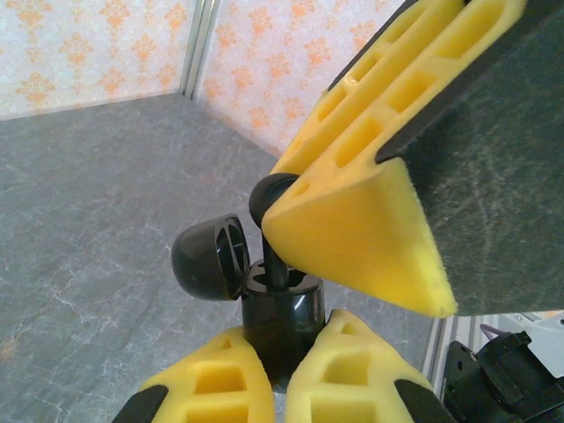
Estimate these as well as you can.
Input: How much more distant than point (347, 336) is point (122, 161)? In cm, please.
Output: 48.3
Input: Which sits closer to the camera, point (487, 264) or point (266, 216), in this frame?
Output: point (487, 264)
Input: For point (113, 17) and the black charging case at (278, 308), whose distance to the camera is larger?
Output: point (113, 17)
Input: If you stretched a string from point (487, 264) straight to the black charging case at (278, 308), how long would it be? In cm, please.
Output: 4.4
Input: Which of the two, point (125, 146) or point (332, 363), is further from the camera?
Output: point (125, 146)
Input: Estimate how far point (266, 216) lies from point (122, 161) in the physical scene. In cm, please.
Output: 55.0
